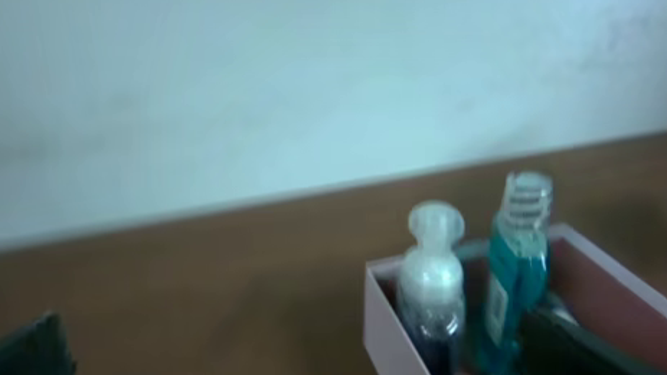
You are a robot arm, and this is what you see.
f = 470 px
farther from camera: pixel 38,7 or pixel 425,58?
Pixel 425,58.
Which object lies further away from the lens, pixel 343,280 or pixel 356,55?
Pixel 356,55.
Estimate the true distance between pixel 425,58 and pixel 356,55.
~3.9 inches.
